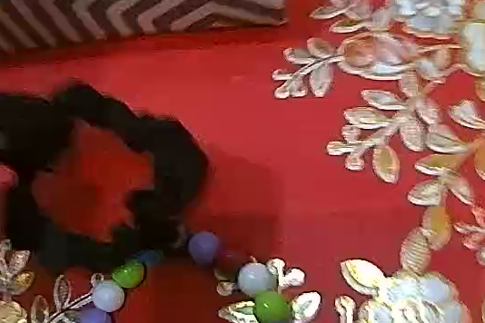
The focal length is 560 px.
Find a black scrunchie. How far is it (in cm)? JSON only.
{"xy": [178, 163], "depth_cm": 16.4}
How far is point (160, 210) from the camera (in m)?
0.158
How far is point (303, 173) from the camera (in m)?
0.169
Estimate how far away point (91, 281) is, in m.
0.169
